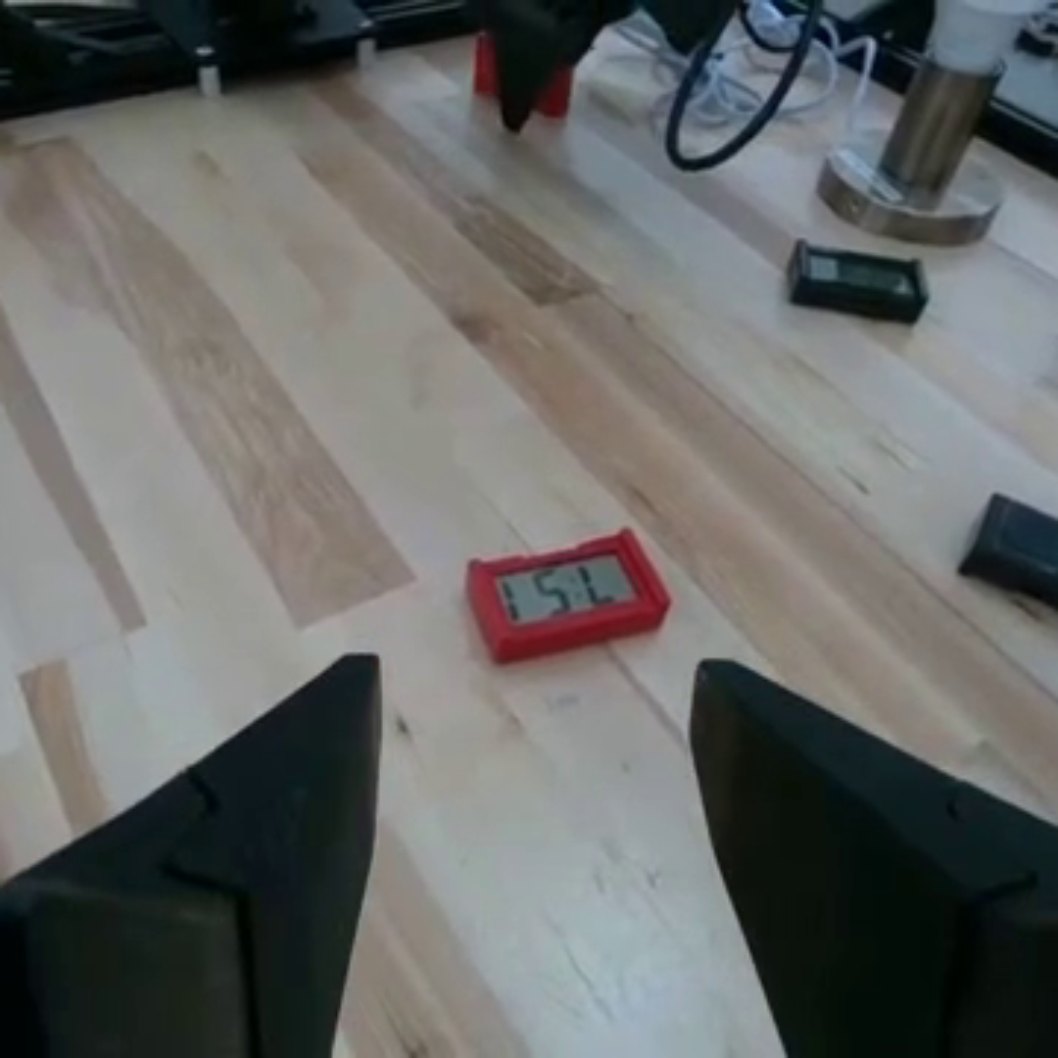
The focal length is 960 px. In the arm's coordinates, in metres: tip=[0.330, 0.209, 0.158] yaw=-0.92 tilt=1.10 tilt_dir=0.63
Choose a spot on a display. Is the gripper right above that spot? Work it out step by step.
Display: at (571, 598)
Going straight down, the gripper lands: below the picture
Error right in the picture ≈ 0.033 m
Error up in the picture ≈ 0.139 m
Picture right, in the arm's axes = (cos(yaw), sin(yaw)) = (cos(-0.92), sin(-0.92)) = (0.606, -0.796)
Picture up, in the arm's axes = (-sin(yaw), cos(yaw)) = (0.796, 0.606)
Move = error right * picture right + error up * picture up = 0.033 * (0.606, -0.796) + 0.139 * (0.796, 0.606) = (0.131, 0.058) m
Goal = tip + move = (0.330, 0.209) + (0.131, 0.058) = (0.461, 0.267) m
Distance to move = sqrt(0.131^2 + 0.058^2) = 0.143 m
Lined up (within 0.02 m)? 0.143 >= 0.02, so no
